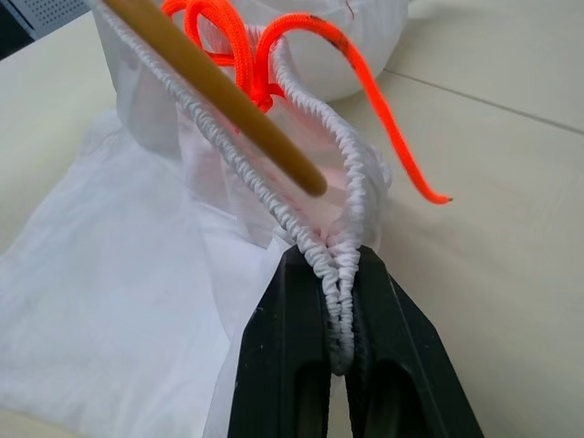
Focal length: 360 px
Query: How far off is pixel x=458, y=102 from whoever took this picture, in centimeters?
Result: I'd say 25.4 centimeters.
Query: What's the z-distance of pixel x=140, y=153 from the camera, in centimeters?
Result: Its depth is about 28.6 centimeters.
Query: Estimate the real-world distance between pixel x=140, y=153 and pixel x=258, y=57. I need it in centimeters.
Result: That's roughly 20.6 centimeters.
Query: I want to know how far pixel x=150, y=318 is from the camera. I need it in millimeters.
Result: It's roughly 202 millimeters from the lens.
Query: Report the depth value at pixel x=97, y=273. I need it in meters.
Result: Close to 0.234 meters.
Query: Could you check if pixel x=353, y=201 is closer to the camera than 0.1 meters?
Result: Yes
